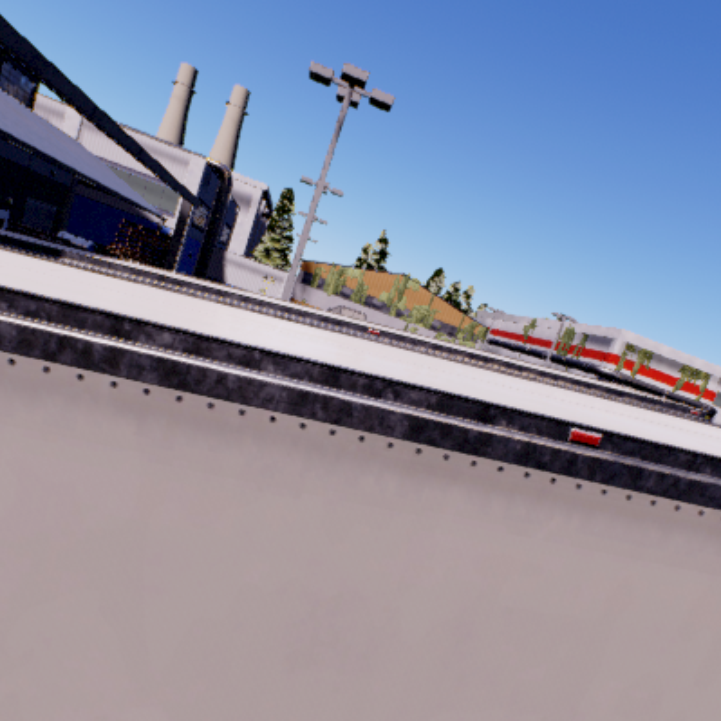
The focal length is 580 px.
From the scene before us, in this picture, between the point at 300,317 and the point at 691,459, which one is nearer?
the point at 691,459

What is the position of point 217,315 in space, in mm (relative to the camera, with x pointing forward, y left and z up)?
(3546, 866, 255)

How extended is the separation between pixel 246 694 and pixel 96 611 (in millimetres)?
735

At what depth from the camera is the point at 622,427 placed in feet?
9.81

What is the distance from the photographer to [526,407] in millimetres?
2759

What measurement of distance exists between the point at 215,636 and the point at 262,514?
59 centimetres

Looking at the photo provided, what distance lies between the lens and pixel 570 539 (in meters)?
2.45

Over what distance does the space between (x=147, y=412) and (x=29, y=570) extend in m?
0.80

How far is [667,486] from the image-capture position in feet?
8.08

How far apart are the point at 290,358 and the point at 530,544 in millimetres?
1307

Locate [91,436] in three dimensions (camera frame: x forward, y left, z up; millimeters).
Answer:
(2174, 1026, -297)

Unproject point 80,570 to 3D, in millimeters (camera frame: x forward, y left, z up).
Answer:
(2226, 1124, -845)

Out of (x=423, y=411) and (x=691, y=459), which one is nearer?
(x=423, y=411)

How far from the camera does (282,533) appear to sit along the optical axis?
230 cm

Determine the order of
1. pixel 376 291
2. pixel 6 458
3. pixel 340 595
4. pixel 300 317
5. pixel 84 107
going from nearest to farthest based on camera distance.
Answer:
1. pixel 6 458
2. pixel 340 595
3. pixel 300 317
4. pixel 84 107
5. pixel 376 291

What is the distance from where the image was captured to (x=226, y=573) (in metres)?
2.30

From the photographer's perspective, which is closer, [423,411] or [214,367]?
[214,367]

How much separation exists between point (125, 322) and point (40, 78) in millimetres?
6274

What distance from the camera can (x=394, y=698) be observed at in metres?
2.45

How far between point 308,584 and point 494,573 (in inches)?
31.9

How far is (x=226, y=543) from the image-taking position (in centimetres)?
228

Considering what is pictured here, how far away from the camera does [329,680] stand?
2407 millimetres

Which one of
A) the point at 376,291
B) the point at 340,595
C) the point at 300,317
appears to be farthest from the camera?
the point at 376,291
